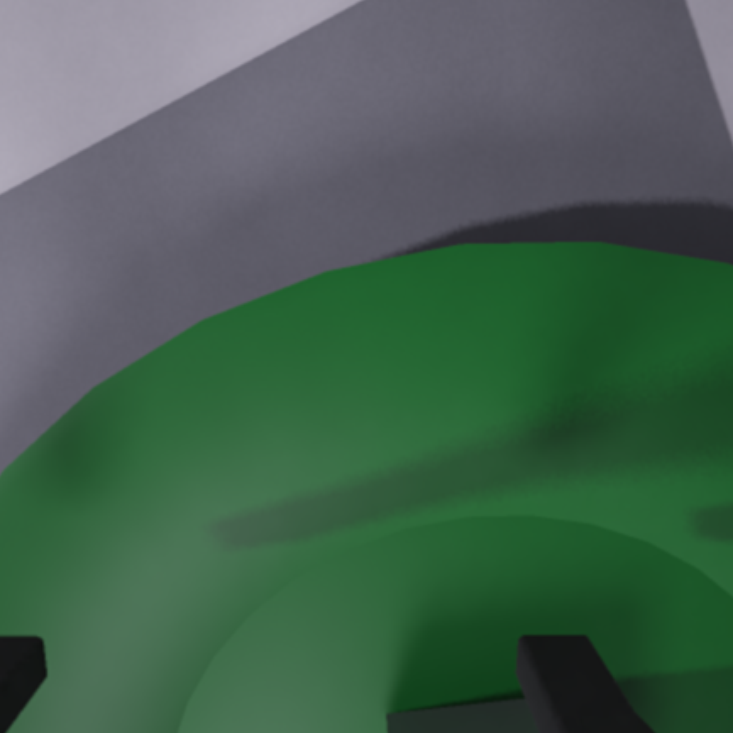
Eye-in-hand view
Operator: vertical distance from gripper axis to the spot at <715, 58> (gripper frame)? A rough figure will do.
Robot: Up 9 cm
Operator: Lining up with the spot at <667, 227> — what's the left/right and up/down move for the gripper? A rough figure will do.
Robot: Right 7 cm and up 6 cm
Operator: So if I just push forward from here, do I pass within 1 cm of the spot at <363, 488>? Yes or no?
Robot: No
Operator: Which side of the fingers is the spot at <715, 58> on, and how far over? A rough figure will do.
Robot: Right 7 cm
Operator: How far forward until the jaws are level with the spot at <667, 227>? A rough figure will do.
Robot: Approximately 3 cm
